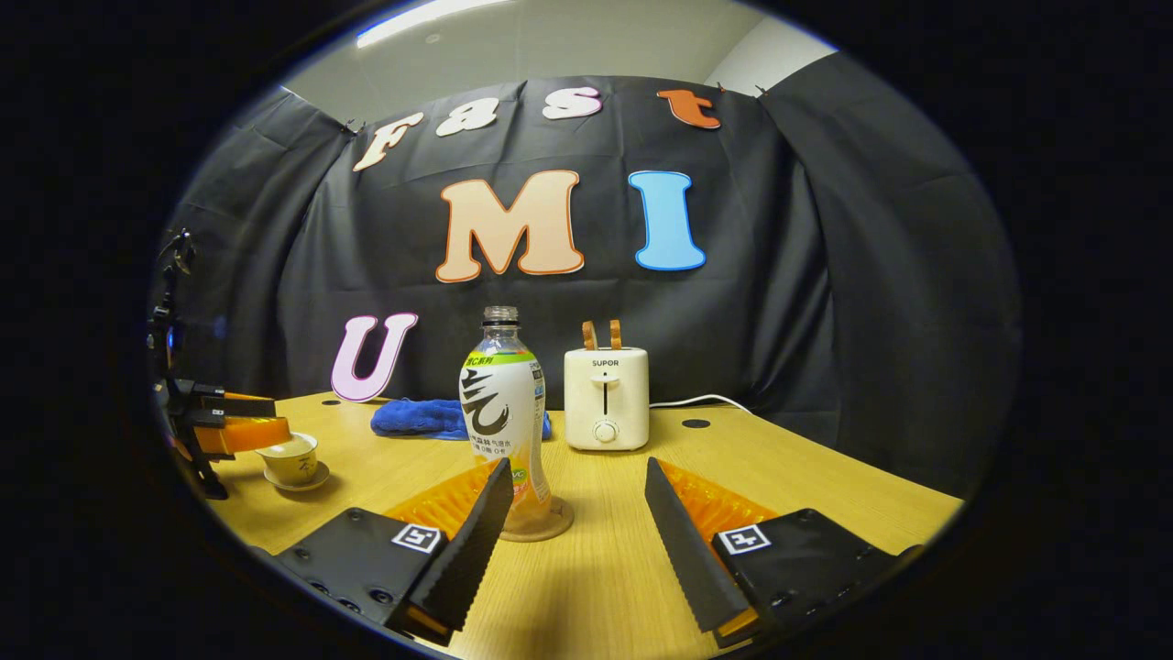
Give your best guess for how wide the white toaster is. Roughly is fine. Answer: 12 cm
